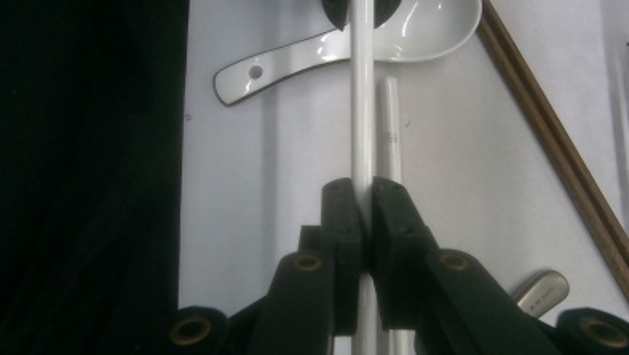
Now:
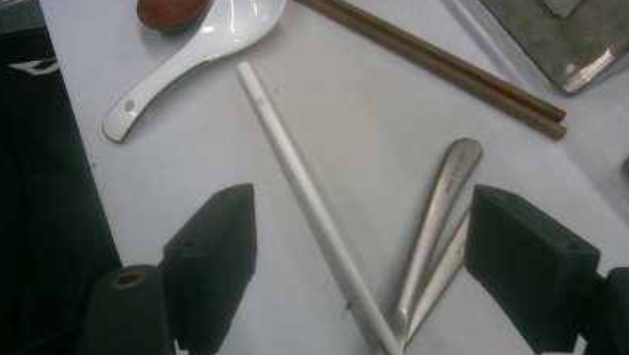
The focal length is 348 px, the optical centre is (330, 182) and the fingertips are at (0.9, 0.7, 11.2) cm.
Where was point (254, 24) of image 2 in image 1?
[426, 39]
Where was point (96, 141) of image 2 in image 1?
[201, 90]
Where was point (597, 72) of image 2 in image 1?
out of view
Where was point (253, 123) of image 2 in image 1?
[371, 156]
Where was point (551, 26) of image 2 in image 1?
out of view
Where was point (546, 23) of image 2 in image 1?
out of view
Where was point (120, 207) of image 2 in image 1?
[201, 178]
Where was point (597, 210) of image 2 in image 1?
out of view
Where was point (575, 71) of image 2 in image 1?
out of view
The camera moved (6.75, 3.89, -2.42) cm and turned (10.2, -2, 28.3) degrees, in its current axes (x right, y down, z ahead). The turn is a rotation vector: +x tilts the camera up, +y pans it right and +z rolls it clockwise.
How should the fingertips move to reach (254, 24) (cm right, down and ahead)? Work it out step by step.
Same point in image 1: (426, 39)
Lens distortion: small
Corrected for the turn = (426, 39) rotated by (-10.2, 2, -28.3) degrees = (372, 75)
Parallax in x = 372 − 254 = 118 px
Pixels from centre = 372 − 330 = 42 px
Depth = (focal length × move right − pixels from centre × move ahead) / parallax = (348 × 6.75 − 42 × (-2.42)) / 118 = (2349 − (-101.64)) / 118 = 2450.64 / 118 = 20.8 cm
Right of the camera = (x − centre x) × depth / focal length = (254 − 330) × 20.8 / 348 = -4.5 cm
Down from the camera = (y − centre y) × depth / focal length = (24 − 182) × 20.8 / 348 = -9.4 cm
From the fingertips = (right, down, depth) − fingertips = (-4.5, -9.4, 20.8) − (0.9, 0.7, 11.2) = (-5.4, -10.1, 9.6) cm
Between the fingers? no
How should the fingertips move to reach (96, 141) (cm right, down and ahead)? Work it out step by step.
Same point in image 1: (201, 90)
Lens distortion: small
Corrected for the turn = (201, 90) rotated by (-10.2, 2, -28.3) degrees = (203, 219)
Parallax in x = 203 − 96 = 107 px
Pixels from centre = 203 − 330 = -127 px
Depth = (focal length × move right − pixels from centre × move ahead) / parallax = (348 × 6.75 − (-127) × (-2.42)) / 107 = (2349 − 307.34) / 107 = 2041.66 / 107 = 19.1 cm
Right of the camera = (x − centre x) × depth / focal length = (96 − 330) × 19.1 / 348 = -12.8 cm
Down from the camera = (y − centre y) × depth / focal length = (141 − 182) × 19.1 / 348 = -2.3 cm
From the fingertips = (right, down, depth) − fingertips = (-12.8, -2.3, 19.1) − (0.9, 0.7, 11.2) = (-13.7, -3.0, 7.9) cm
Between the fingers? no
